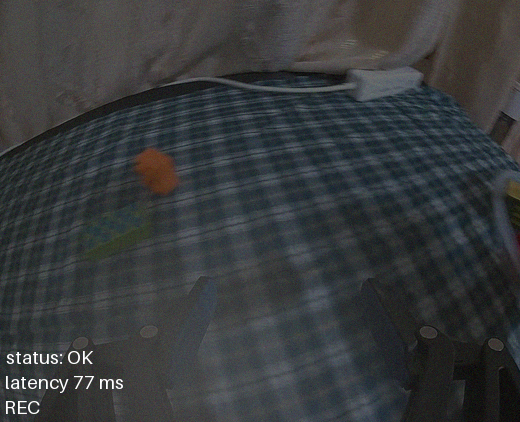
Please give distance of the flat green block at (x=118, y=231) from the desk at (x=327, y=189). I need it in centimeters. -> 18.0
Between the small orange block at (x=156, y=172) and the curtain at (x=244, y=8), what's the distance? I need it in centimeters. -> 23.6
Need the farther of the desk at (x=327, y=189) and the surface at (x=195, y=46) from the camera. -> surface at (x=195, y=46)
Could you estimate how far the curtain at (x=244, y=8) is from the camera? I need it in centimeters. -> 24.5
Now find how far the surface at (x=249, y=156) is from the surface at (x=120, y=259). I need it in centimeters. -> 15.3
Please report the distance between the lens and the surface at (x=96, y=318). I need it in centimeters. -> 14.3
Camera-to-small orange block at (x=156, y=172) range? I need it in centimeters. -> 19.7
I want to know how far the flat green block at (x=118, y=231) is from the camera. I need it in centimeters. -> 17.6
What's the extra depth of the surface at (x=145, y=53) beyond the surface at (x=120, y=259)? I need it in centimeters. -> 12.1
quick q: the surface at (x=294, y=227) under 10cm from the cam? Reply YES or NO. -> NO
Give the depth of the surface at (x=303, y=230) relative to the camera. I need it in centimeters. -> 19.2
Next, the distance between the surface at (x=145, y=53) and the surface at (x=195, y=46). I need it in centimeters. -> 7.8
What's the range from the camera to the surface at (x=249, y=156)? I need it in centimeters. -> 24.7
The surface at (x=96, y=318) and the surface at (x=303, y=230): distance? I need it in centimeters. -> 17.2
